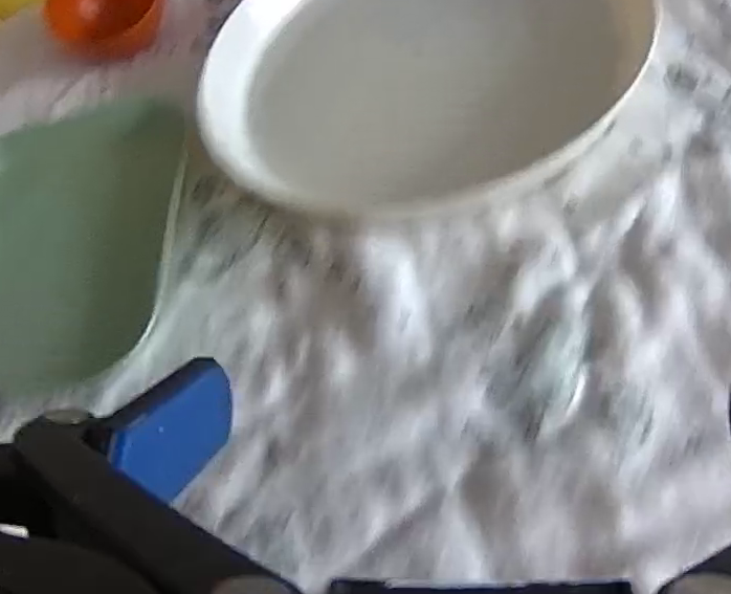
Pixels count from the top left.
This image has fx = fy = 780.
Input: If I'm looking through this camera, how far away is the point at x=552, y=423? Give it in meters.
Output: I'd say 0.211 m.
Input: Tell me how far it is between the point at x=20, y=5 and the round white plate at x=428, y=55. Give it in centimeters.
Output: roughly 28.8 cm
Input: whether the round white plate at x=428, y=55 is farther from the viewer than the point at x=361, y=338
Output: Yep
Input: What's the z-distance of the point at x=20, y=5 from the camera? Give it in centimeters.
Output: 43.3 cm.
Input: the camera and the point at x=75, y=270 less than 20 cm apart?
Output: Nope
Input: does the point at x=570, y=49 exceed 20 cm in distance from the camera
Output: Yep
